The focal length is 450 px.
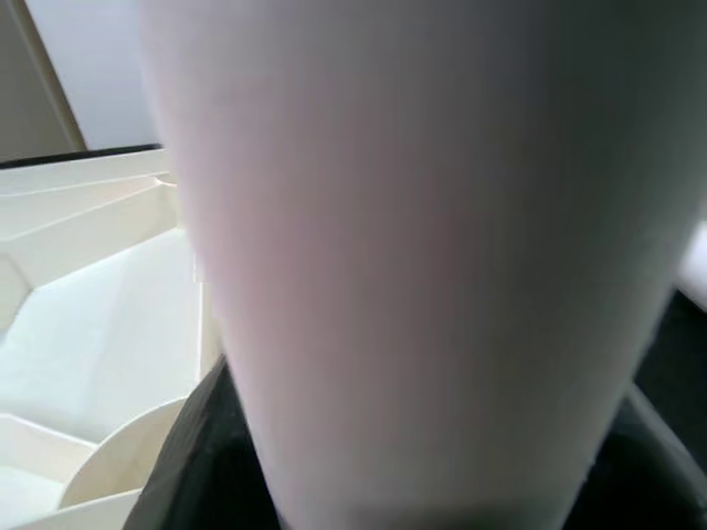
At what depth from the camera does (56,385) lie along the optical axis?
7.88 inches

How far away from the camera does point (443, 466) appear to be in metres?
0.06

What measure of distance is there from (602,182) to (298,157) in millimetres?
32

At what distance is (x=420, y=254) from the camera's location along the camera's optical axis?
1.89 inches

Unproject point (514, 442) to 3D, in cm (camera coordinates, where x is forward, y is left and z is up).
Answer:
(6.1, -2.2, -2.5)

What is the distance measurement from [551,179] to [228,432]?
53 mm

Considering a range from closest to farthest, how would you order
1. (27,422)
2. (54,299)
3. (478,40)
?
(478,40) → (27,422) → (54,299)

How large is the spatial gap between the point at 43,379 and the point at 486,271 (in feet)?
0.75

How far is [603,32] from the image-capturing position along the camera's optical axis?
0.04 meters

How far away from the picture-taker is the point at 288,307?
0.06 meters

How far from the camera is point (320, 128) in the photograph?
0.04 meters

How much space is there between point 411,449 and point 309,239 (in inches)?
1.30

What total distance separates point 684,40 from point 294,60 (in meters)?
0.04

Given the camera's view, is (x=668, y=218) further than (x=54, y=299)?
No

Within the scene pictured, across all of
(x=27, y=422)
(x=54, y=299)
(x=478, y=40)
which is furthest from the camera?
(x=54, y=299)

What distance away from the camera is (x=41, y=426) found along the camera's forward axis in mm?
181

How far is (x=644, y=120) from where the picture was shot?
0.149ft

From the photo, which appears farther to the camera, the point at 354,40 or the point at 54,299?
the point at 54,299

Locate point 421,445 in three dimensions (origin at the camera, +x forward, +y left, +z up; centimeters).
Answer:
(6.0, -0.9, -2.5)

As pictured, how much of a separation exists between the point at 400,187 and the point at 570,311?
0.03 m

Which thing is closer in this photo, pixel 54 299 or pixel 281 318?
pixel 281 318

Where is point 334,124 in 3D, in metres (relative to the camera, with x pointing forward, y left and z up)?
(0.044, 0.002, 0.013)

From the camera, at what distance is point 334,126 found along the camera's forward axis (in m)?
0.04
